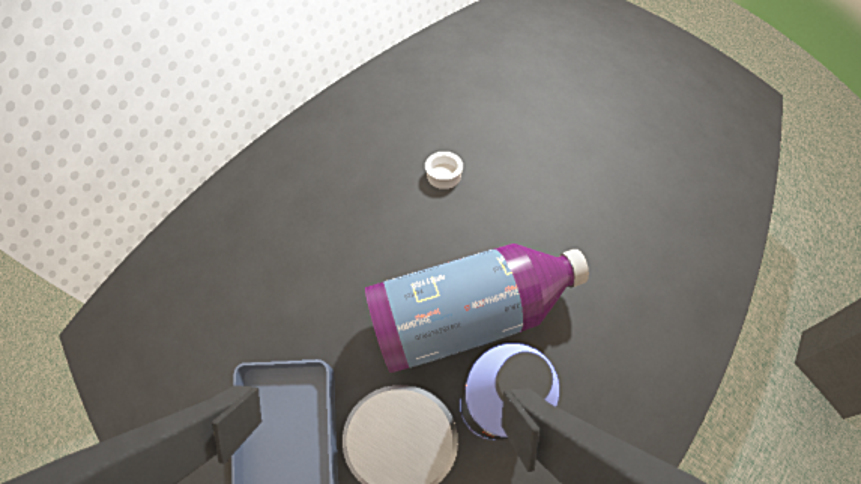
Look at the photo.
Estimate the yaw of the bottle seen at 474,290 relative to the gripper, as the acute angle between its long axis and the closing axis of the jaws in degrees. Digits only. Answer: 16
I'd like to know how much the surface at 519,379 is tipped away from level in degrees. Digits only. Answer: 0
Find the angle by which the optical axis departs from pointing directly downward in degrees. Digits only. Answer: 31
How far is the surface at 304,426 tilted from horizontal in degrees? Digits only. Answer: 0
